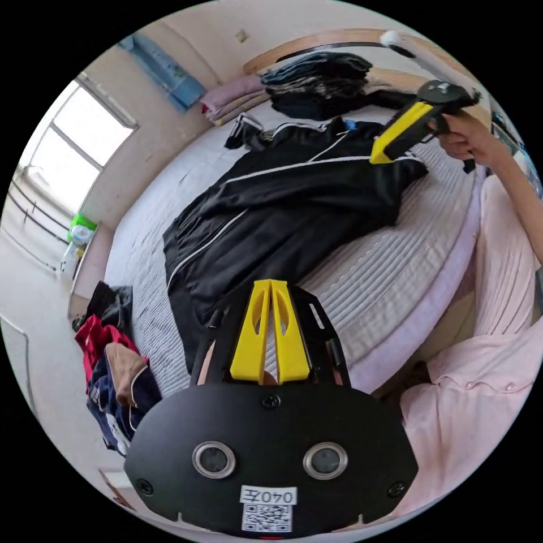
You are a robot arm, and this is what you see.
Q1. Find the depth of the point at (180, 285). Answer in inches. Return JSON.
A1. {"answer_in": 13.1}

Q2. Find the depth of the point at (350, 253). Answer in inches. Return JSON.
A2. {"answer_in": 9.1}

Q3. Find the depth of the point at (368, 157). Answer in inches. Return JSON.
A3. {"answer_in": 10.4}

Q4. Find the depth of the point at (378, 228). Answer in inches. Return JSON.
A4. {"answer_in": 8.9}

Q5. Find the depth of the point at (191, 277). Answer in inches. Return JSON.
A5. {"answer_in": 12.8}

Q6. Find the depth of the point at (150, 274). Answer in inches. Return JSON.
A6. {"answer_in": 18.2}

